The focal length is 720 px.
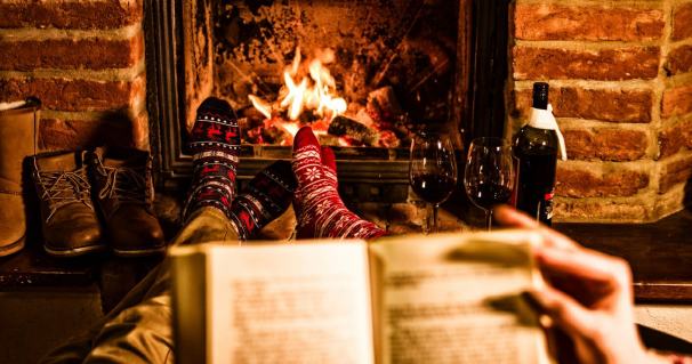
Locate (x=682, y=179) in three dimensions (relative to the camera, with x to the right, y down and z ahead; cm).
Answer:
(75, -1, 160)

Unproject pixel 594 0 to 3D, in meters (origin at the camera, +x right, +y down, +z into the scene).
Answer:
(0.50, -0.36, 1.43)

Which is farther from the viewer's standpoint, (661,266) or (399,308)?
(661,266)

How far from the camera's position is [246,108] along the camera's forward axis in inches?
73.0

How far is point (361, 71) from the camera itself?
1859 mm

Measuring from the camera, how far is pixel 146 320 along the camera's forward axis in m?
0.99

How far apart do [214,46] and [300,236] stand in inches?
23.3

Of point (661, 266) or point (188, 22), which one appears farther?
point (188, 22)

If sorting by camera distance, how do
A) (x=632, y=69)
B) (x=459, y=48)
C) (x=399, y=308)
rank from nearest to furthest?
1. (x=399, y=308)
2. (x=632, y=69)
3. (x=459, y=48)

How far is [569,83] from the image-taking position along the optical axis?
1.48m

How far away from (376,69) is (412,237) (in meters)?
1.37

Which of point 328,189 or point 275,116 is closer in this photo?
point 328,189

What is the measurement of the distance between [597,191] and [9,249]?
123cm

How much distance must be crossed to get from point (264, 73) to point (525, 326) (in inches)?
56.0

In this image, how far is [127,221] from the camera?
4.71 ft

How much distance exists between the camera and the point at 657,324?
4.56ft

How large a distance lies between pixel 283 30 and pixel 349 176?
45 centimetres

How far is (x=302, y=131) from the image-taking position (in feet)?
5.29

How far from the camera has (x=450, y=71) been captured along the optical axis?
1.81 metres

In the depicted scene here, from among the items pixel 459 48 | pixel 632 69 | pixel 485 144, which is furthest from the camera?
pixel 459 48

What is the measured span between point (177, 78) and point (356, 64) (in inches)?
18.7

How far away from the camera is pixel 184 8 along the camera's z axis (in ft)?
5.28

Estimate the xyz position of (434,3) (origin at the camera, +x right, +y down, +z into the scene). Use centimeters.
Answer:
(22, -44, 177)
